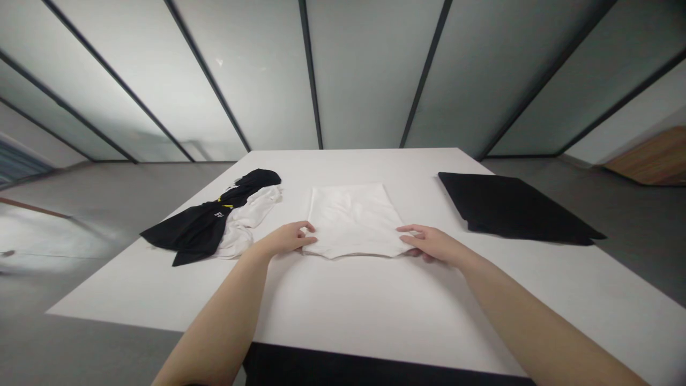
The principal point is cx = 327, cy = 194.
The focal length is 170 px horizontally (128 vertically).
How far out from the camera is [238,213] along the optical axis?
55.1 cm

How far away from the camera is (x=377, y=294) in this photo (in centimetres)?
34.6

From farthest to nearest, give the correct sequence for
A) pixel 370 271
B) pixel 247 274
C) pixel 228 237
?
pixel 228 237
pixel 370 271
pixel 247 274

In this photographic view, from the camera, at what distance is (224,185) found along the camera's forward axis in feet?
2.370

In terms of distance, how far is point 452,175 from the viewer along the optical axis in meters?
0.657

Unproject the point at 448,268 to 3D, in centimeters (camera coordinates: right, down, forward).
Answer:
(27.0, 22.0, 37.3)

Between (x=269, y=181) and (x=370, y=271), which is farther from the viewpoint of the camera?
(x=269, y=181)

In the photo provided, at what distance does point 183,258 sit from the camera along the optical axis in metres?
0.433

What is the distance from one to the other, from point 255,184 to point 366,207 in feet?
1.521

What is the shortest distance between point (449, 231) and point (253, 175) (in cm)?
76.6

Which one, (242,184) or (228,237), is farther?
(242,184)

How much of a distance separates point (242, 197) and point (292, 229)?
1.033ft

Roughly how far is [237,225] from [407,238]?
1.575 ft

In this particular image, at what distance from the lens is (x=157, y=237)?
1.665 feet

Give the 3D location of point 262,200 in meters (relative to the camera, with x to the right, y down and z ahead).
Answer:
(-0.233, 0.032, 0.591)

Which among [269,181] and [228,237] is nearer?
[228,237]

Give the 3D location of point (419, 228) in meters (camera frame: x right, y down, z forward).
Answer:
(0.227, 0.113, 0.417)

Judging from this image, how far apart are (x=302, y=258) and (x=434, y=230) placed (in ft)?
1.075

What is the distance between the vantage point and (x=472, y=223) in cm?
45.8

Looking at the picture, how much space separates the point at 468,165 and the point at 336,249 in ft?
2.522

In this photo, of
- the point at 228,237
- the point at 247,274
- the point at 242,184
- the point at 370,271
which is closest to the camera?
the point at 247,274

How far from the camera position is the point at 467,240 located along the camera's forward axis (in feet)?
1.336

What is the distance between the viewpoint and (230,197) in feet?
2.048
